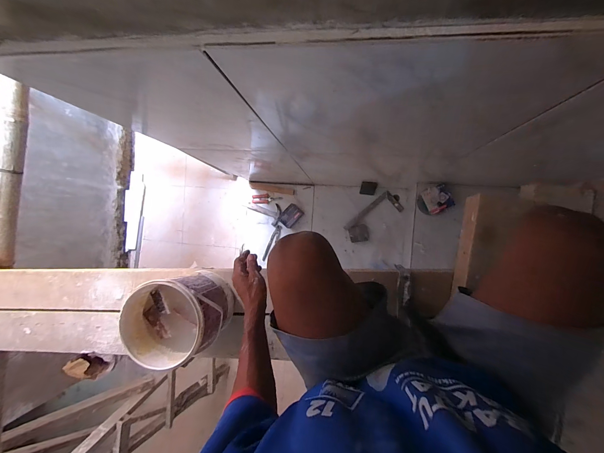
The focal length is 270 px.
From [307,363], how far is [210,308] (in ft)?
0.92

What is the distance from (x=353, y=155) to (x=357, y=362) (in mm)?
1199

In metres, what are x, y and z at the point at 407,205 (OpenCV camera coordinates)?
(0.562, -0.111, 1.426)

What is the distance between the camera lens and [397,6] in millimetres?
267

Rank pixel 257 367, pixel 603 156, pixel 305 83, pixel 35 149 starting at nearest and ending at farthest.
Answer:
pixel 257 367, pixel 603 156, pixel 305 83, pixel 35 149

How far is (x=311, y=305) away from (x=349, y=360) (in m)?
0.11

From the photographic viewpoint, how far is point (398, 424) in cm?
26.0

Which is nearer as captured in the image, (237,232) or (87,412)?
(87,412)

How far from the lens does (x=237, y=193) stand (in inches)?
91.55

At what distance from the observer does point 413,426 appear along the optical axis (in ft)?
0.84

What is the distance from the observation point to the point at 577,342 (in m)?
0.34

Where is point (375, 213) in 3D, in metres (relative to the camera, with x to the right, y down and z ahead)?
(0.405, -0.072, 1.463)

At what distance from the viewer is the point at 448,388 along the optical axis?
29.1cm

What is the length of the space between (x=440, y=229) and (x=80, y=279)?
4.349 ft

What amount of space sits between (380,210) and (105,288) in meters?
1.24

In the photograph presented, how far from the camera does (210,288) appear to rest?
0.64 metres

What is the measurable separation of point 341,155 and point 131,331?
1.21 meters

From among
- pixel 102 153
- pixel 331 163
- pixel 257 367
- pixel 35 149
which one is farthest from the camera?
pixel 102 153

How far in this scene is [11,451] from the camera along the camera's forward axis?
1.28 meters

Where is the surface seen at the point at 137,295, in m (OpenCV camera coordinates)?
(-0.358, 0.150, 0.581)

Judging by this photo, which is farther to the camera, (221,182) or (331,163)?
(221,182)

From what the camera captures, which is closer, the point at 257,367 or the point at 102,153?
the point at 257,367

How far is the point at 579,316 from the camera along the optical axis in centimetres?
34.1
